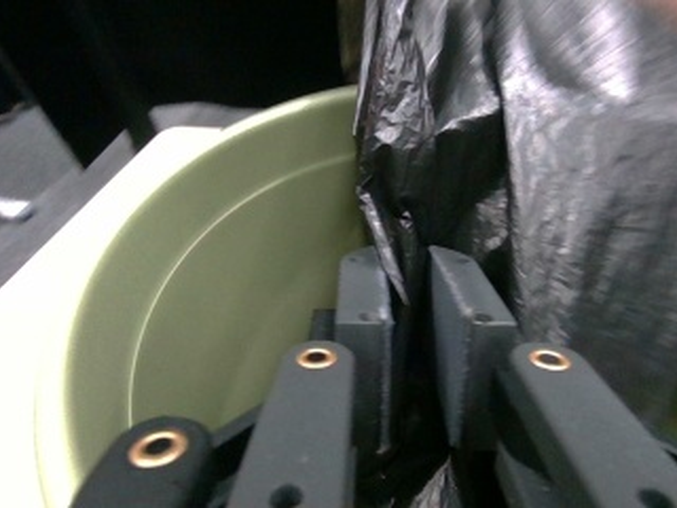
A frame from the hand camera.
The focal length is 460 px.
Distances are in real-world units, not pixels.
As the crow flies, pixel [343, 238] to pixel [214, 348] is 8 cm.
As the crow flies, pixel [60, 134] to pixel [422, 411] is 163 cm.
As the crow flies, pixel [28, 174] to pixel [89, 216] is 168 cm.
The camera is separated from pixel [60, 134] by 143 cm.
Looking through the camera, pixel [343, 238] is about 24 cm away.
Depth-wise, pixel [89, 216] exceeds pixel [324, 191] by 28 cm.
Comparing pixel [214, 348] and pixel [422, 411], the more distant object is pixel [214, 348].
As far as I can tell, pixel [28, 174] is 186 cm from the camera.
